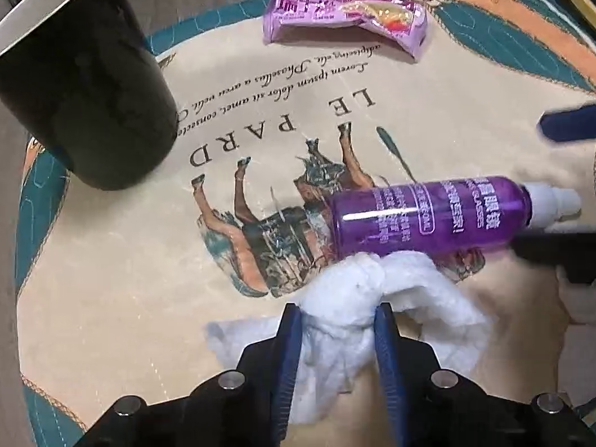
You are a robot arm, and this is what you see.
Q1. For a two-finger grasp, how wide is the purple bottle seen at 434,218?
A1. around 29 millimeters

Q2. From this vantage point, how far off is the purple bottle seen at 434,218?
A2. around 134 millimeters

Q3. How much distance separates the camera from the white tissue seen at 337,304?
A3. around 117 millimeters

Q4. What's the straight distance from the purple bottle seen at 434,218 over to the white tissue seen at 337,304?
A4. around 52 millimeters

